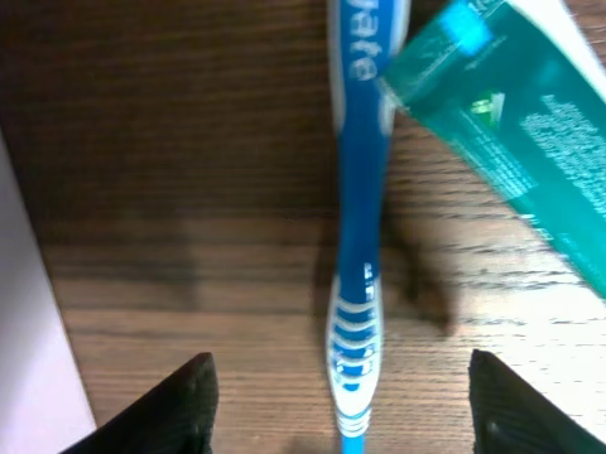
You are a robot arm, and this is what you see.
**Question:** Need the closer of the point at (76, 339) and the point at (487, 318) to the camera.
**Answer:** The point at (487, 318) is nearer.

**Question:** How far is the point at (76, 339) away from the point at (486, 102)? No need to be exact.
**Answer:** It comes to 13 cm.

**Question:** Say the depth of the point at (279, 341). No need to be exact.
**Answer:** I'd say 11 cm.

